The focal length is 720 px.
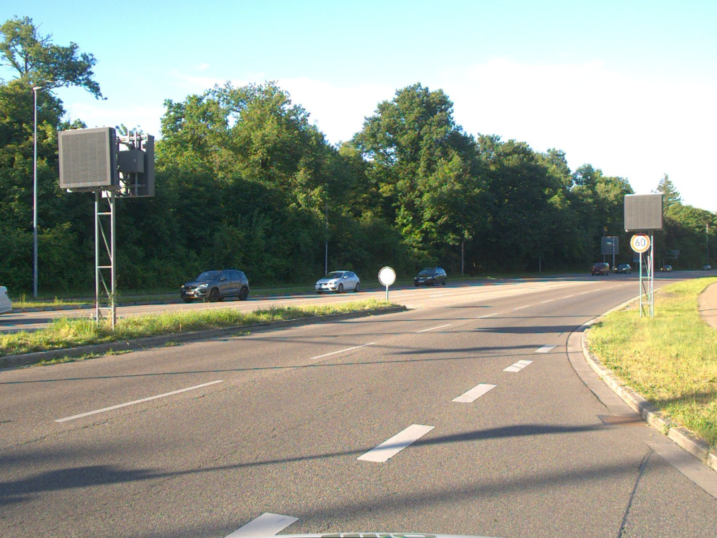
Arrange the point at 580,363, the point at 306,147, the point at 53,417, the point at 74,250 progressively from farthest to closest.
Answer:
the point at 306,147
the point at 74,250
the point at 580,363
the point at 53,417

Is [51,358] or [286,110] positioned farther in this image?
[286,110]

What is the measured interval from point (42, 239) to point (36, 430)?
3361 centimetres

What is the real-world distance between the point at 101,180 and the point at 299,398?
6.99 metres

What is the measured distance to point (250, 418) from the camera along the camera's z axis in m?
7.34

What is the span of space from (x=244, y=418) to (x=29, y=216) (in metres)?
35.9

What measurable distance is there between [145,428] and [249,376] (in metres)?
3.20

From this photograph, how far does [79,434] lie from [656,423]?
581cm

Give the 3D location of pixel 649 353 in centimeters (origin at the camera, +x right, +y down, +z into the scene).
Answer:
(497, 136, 1249)

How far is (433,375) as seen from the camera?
10.6m

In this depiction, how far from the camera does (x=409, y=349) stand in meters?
13.8

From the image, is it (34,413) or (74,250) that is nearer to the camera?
(34,413)

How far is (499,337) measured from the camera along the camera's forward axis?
16.3 meters

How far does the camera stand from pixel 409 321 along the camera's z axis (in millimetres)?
20477

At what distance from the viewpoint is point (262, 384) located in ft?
31.1

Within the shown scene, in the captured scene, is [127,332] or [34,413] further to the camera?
[127,332]

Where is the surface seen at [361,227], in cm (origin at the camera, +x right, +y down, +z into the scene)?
(27, -408, 7380)

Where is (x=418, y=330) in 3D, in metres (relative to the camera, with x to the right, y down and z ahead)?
(1.45, 1.42, 17.51)

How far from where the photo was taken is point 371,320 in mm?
20784

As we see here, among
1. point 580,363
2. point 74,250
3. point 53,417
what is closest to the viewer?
point 53,417

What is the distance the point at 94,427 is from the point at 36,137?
4165cm

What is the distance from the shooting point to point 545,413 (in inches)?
319

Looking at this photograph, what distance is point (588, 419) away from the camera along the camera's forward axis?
7.72 meters
